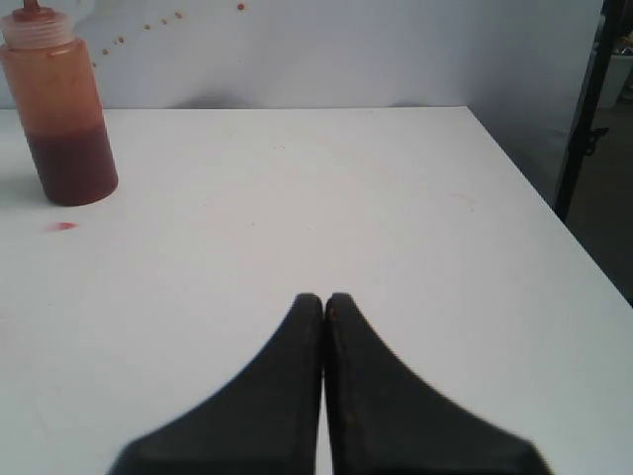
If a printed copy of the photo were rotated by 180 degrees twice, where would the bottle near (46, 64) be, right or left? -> left
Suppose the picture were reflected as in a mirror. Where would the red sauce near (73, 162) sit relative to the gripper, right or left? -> right
